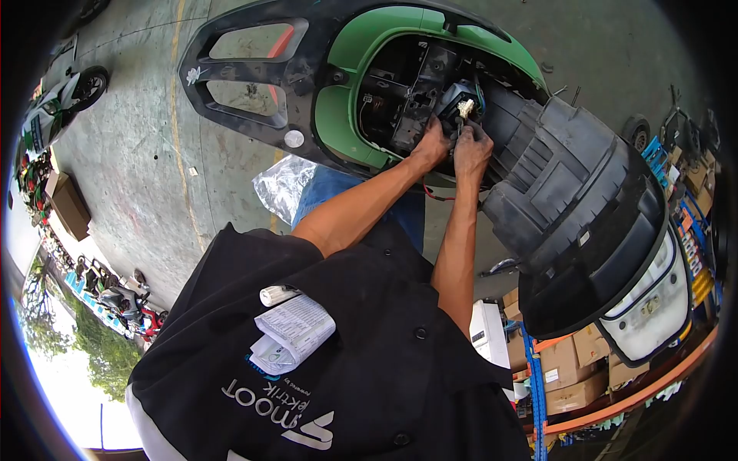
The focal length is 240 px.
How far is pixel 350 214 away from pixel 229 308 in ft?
0.695

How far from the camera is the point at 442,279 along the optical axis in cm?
36.4

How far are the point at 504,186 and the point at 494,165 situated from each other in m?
0.111

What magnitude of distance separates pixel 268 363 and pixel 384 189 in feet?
0.967

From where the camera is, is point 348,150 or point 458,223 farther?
point 348,150

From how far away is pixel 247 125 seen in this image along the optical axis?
304mm

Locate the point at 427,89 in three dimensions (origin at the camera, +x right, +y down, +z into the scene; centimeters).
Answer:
(10.1, -24.6, 35.7)

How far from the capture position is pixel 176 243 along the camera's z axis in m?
1.957

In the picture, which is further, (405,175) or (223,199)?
(223,199)

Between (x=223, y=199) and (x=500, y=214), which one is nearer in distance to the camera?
(x=500, y=214)

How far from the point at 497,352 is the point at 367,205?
2.836m

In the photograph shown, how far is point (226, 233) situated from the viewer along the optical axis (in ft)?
0.792

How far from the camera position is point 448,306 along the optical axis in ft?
1.147

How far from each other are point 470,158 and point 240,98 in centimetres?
122.0

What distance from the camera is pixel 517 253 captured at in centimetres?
34.7

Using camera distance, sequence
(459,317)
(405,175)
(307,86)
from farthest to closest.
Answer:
(405,175) > (459,317) > (307,86)

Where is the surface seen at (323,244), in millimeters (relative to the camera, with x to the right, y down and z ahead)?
(-59, 21, 298)

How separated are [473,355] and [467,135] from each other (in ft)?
1.128

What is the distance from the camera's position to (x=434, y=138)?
0.422 m

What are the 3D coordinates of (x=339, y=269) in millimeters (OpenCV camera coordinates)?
(-29, 39, 224)

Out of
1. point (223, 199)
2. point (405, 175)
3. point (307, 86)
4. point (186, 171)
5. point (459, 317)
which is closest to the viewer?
point (307, 86)

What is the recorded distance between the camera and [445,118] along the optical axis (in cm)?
43.2

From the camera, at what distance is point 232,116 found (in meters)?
0.285
